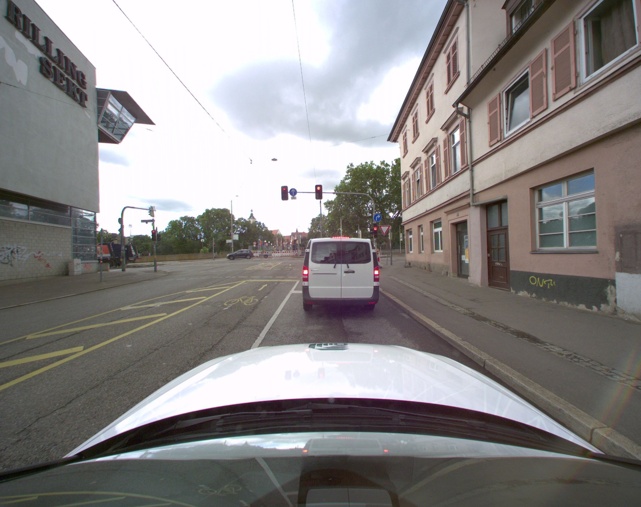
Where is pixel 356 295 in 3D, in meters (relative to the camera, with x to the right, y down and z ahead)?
(0.73, 0.99, 5.59)

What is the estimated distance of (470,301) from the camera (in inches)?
267

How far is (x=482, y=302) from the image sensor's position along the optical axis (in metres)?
6.54

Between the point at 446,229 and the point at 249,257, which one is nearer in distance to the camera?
the point at 446,229

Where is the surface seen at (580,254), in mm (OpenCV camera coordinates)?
(5886, 46, 5517)

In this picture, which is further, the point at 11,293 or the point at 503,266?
the point at 11,293

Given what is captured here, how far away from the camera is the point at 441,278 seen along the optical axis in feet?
37.0

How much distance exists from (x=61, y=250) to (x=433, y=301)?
22801mm

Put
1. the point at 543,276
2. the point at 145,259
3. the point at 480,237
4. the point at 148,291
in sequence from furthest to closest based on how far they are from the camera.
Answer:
1. the point at 145,259
2. the point at 148,291
3. the point at 480,237
4. the point at 543,276

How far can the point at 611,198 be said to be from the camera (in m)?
4.90

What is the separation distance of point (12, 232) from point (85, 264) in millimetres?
5664

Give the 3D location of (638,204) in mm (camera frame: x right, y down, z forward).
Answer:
(5842, -876, 4468)

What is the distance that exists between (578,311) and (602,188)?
8.71 ft

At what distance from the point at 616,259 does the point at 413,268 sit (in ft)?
37.1

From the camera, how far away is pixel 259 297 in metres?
7.89

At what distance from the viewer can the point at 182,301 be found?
7.39 meters

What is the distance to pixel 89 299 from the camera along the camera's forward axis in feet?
28.0

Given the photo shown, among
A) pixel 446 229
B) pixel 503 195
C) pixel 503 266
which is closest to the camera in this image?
pixel 503 195

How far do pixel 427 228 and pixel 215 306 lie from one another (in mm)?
12291

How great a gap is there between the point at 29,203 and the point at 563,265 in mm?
24676

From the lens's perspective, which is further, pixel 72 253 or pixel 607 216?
pixel 72 253

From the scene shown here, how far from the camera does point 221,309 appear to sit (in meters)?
6.46

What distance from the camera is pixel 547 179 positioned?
20.6 ft
